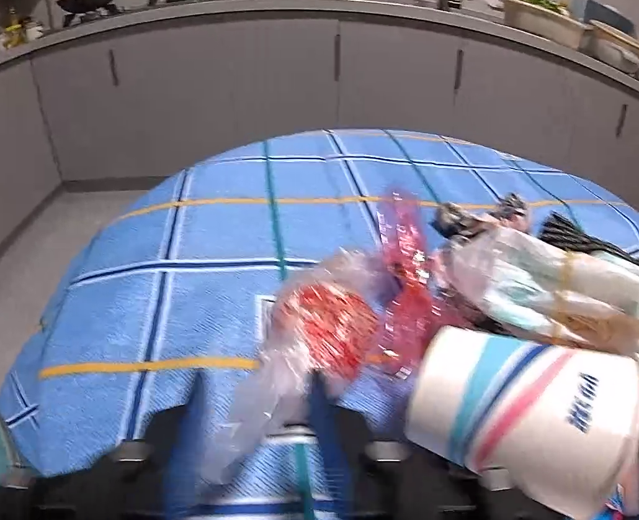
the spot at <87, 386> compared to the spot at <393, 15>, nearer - The spot at <87, 386>.
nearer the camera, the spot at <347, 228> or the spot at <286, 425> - The spot at <286, 425>.
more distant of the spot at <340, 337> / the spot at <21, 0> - The spot at <21, 0>.
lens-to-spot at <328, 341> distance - 15.1 cm.
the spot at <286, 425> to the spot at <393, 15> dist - 131.1 cm.
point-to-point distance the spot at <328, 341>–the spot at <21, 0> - 240.8 cm.
